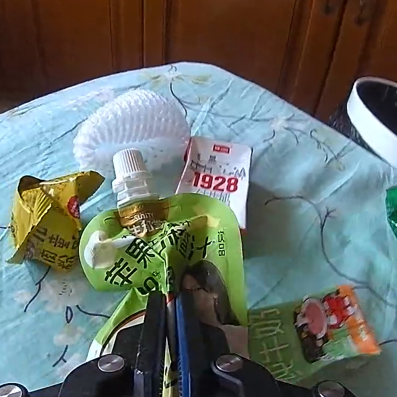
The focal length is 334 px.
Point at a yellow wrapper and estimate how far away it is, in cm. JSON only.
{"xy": [48, 222], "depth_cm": 16.9}
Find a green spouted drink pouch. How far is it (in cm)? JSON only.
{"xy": [150, 243], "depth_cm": 12.5}
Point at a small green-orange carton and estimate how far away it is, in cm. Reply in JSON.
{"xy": [317, 330], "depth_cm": 13.6}
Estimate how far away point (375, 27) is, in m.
0.484
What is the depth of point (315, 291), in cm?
19.0
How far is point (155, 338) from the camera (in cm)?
8.6
